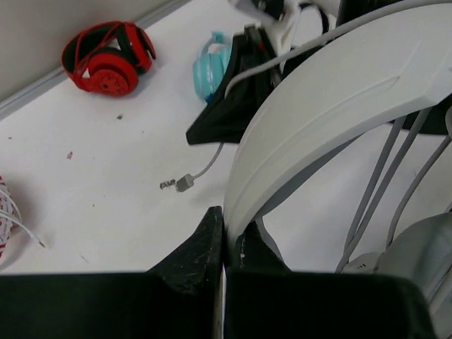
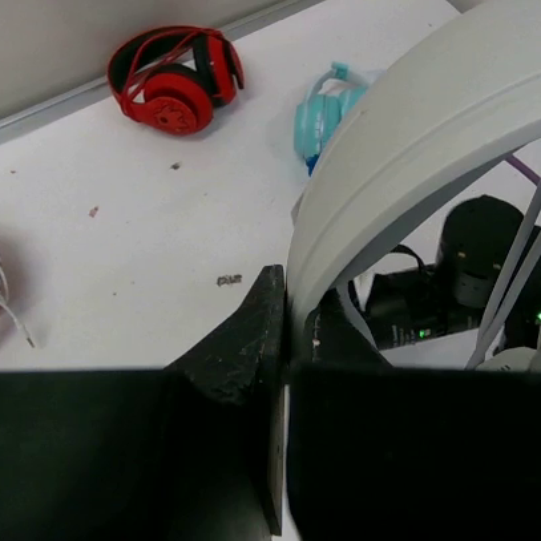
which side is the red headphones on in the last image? left
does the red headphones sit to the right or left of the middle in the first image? left
